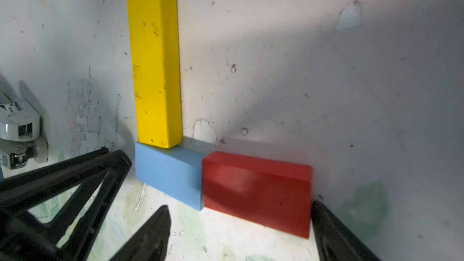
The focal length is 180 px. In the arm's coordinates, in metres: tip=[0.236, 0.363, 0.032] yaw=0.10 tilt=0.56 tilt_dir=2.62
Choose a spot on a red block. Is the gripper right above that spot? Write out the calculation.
Red block: pixel (259, 190)
Going straight down, the gripper lands at: (237, 207)
Gap right in the picture ≈ 0.011 m
Gap up in the picture ≈ 0.012 m
Picture right, in the arm's axes = (cos(yaw), sin(yaw)) = (cos(0.10), sin(0.10)) = (0.995, 0.100)
Picture up, in the arm's axes = (-sin(yaw), cos(yaw)) = (-0.100, 0.995)
Move = gap right × picture right + gap up × picture up = 0.011 × (0.995, 0.100) + 0.012 × (-0.100, 0.995) = (0.010, 0.013) m
New position = tip + move = (0.236, 0.363) + (0.010, 0.013) = (0.246, 0.376) m
Distance to move = √(0.010² + 0.013²) = 0.016 m
Lined up (within 0.02 m)? 0.016 < 0.02, so yes
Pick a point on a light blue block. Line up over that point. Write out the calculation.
Light blue block: pixel (169, 168)
Going straight down, the gripper lands at: (237, 207)
Gap right in the picture ≈ -0.049 m
Gap up in the picture ≈ 0.010 m
Picture right, in the arm's axes = (cos(yaw), sin(yaw)) = (cos(0.10), sin(0.10)) = (0.995, 0.100)
Picture up, in the arm's axes = (-sin(yaw), cos(yaw)) = (-0.100, 0.995)
Move = gap right × picture right + gap up × picture up = -0.049 × (0.995, 0.100) + 0.010 × (-0.100, 0.995) = (-0.050, 0.005) m
New position = tip + move = (0.236, 0.363) + (-0.050, 0.005) = (0.186, 0.368) m
Distance to move = √((-0.050)² + 0.005²) = 0.050 m
Lined up before the move (within 0.02 m)? 0.050 ≥ 0.02, so no
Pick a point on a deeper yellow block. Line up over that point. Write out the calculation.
Deeper yellow block: pixel (153, 6)
Going straight down, the gripper lands at: (237, 207)
Gap right in the picture ≈ -0.056 m
Gap up in the picture ≈ 0.103 m
Picture right, in the arm's axes = (cos(yaw), sin(yaw)) = (cos(0.10), sin(0.10)) = (0.995, 0.100)
Picture up, in the arm's axes = (-sin(yaw), cos(yaw)) = (-0.100, 0.995)
Move = gap right × picture right + gap up × picture up = -0.056 × (0.995, 0.100) + 0.103 × (-0.100, 0.995) = (-0.066, 0.097) m
New position = tip + move = (0.236, 0.363) + (-0.066, 0.097) = (0.170, 0.460) m
Distance to move = √((-0.066)² + 0.097²) = 0.117 m
Lined up before the move (within 0.02 m)? 0.117 ≥ 0.02, so no
